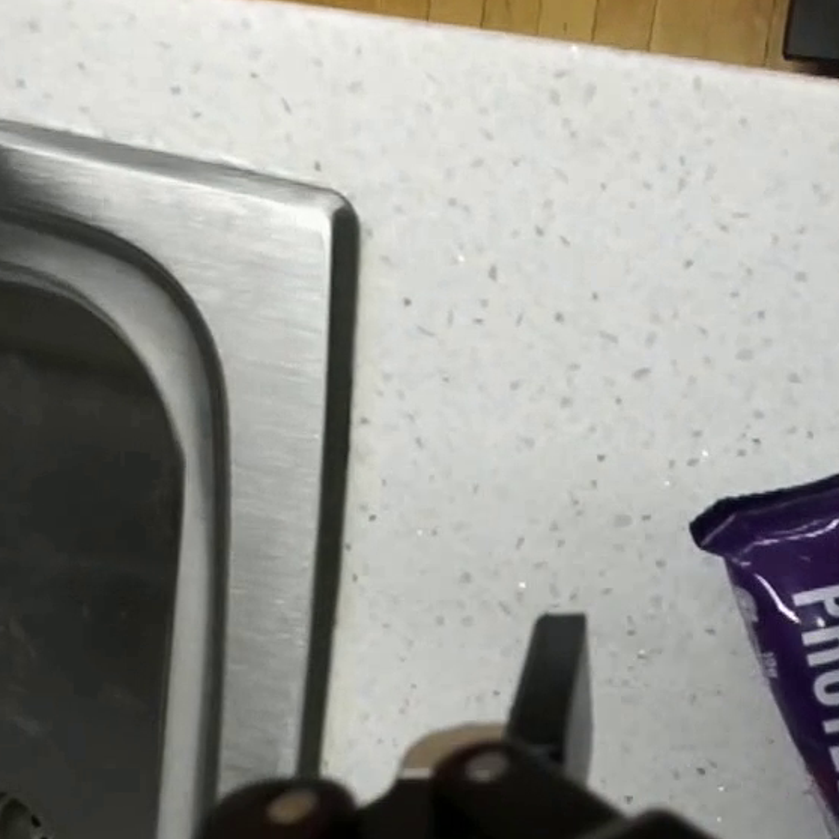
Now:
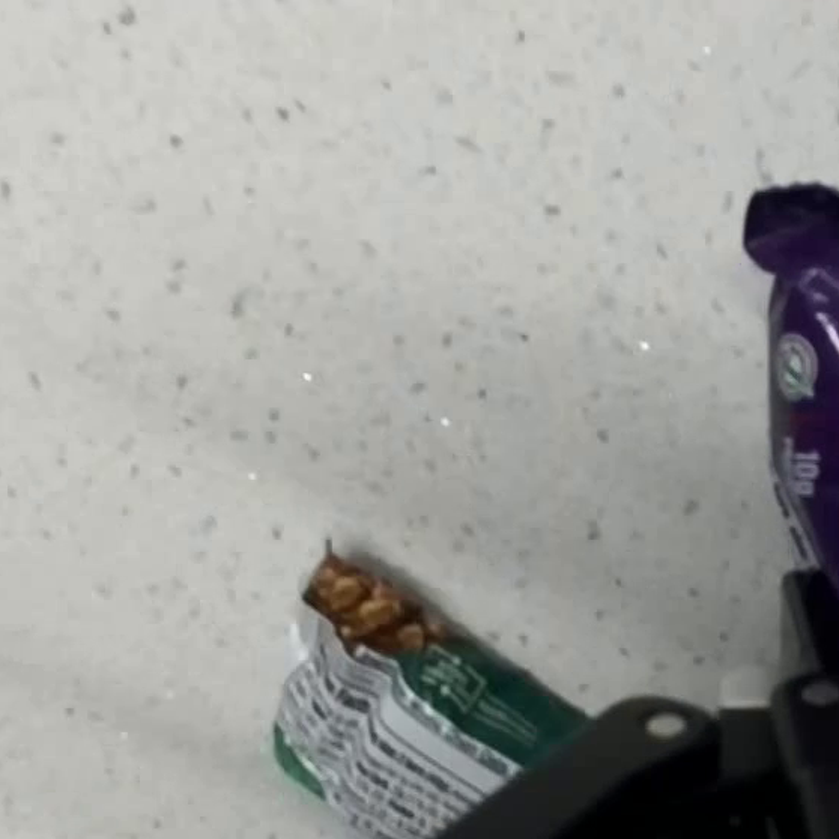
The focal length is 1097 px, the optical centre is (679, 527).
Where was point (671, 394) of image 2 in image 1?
out of view
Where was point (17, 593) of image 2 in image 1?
out of view
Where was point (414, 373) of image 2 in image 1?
out of view
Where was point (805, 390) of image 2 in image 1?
moved
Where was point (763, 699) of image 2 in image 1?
on the gripper
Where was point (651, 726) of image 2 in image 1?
on the gripper
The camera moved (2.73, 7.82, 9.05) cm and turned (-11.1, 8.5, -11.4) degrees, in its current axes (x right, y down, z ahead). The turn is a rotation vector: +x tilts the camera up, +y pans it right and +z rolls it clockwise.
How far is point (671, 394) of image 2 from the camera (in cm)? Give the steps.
In image 1: out of view, so can't triangulate
Depth ~ 20.7 cm
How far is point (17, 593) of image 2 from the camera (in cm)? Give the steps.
In image 1: out of view, so can't triangulate
Depth ~ 23.7 cm
